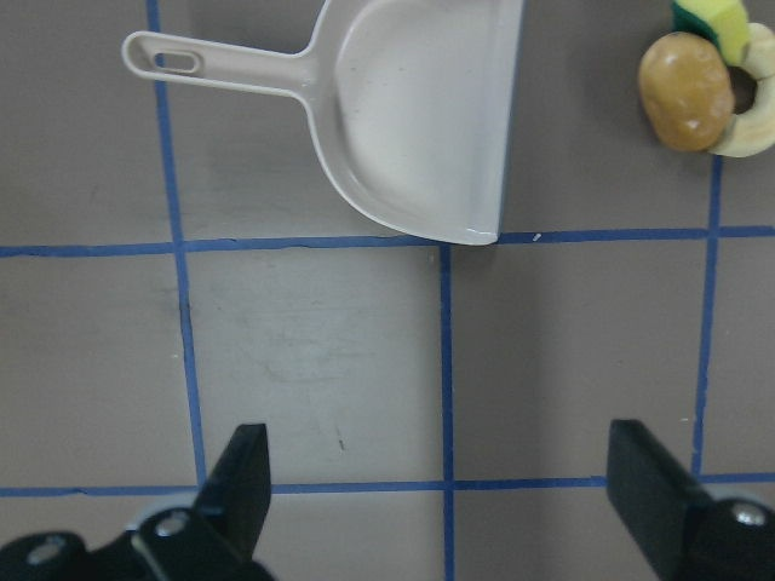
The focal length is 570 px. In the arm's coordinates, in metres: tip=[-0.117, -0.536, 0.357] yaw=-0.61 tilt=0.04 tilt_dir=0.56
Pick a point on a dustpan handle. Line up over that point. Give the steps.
Dustpan handle: at (206, 63)
Spot straight below the gripper: (412, 265)
Gap right in the picture ≈ -0.147 m
Gap up in the picture ≈ 0.160 m
Picture right, in the arm's axes = (cos(yaw), sin(yaw)) = (cos(-0.61), sin(-0.61)) = (0.820, -0.573)
Picture up, in the arm's axes = (-sin(yaw), cos(yaw)) = (0.573, 0.820)
Move = gap right * picture right + gap up * picture up = -0.147 * (0.820, -0.573) + 0.160 * (0.573, 0.820) = (-0.029, 0.215) m
Target = tip + move = (-0.117, -0.536) + (-0.029, 0.215) = (-0.146, -0.321) m
Distance to move = sqrt((-0.029)^2 + 0.215^2) = 0.217 m
Lined up already (within 0.02 m)? 0.217 >= 0.02, so no
